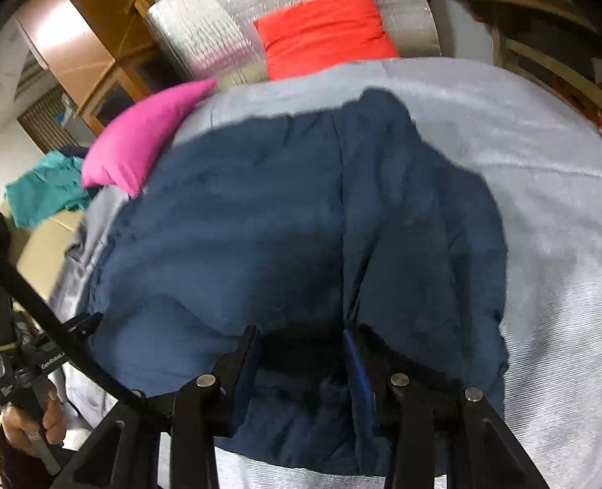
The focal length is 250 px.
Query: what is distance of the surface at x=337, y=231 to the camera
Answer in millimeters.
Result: Somewhere near 140 mm.
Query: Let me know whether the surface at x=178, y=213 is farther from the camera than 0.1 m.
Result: Yes.
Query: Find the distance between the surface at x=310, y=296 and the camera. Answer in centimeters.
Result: Its depth is about 12.9 cm.
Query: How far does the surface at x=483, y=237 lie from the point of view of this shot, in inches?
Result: 4.8 in from the camera.
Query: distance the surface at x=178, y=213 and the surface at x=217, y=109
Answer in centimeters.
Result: They're about 47.3 cm apart.
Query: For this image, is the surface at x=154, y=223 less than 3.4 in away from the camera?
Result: No.
